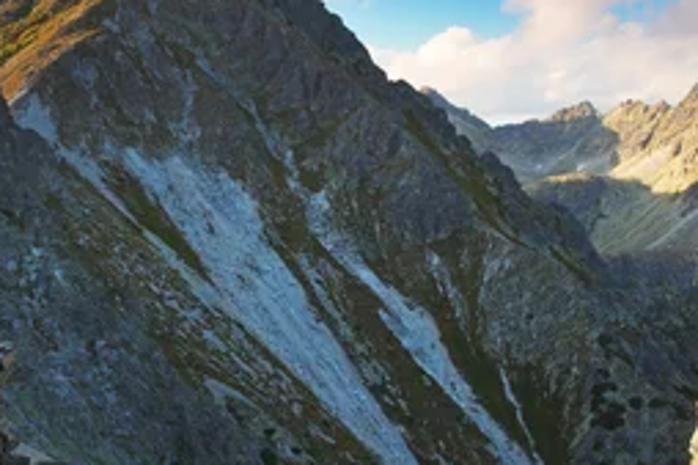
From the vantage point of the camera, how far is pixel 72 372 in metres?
72.3

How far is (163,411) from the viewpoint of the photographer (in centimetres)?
7607

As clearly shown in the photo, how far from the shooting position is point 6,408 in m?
58.9

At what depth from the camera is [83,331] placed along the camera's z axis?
7762 cm

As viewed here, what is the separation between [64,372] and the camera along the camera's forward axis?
71.6m

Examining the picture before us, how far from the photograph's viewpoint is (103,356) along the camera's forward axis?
251ft

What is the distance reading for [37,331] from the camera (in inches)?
2902
